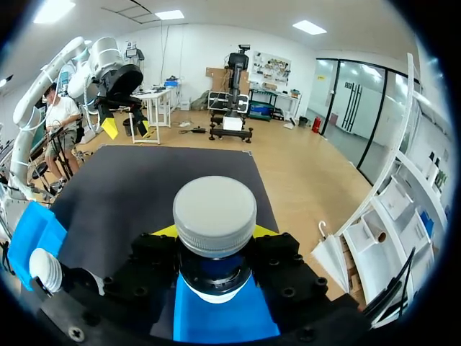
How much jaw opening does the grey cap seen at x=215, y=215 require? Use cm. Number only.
3.7

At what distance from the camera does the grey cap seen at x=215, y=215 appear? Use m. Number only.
0.063

